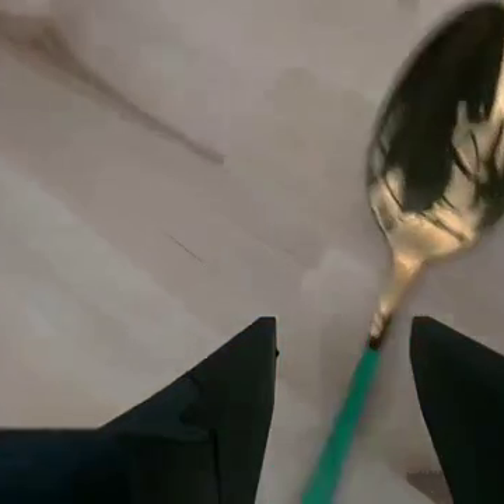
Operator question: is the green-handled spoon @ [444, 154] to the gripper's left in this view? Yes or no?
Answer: No.
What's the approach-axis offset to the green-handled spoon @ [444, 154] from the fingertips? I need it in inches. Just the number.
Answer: 1.4
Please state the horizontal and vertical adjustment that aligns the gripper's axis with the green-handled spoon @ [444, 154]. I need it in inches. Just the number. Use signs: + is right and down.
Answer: [1.2, -1.5]
